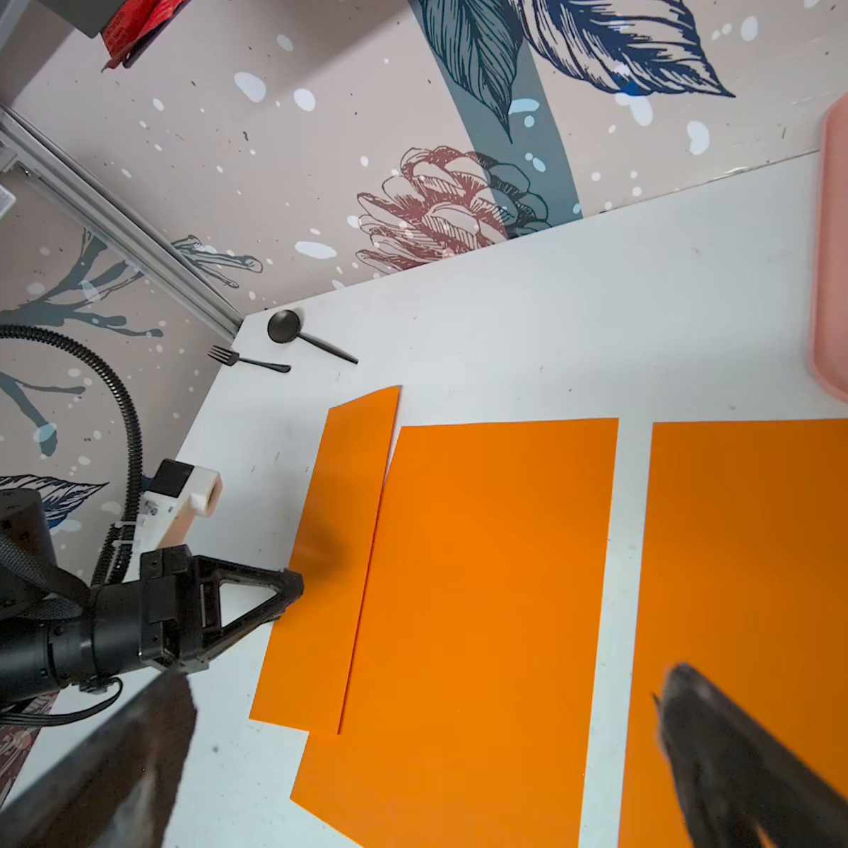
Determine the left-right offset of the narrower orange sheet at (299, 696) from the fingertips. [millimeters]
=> left by 103 mm
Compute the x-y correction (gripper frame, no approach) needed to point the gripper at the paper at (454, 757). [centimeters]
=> right by 1.9 cm, down by 23.1 cm
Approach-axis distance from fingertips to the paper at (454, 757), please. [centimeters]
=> around 12.1 cm
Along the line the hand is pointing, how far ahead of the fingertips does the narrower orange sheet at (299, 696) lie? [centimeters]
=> around 19.2 cm
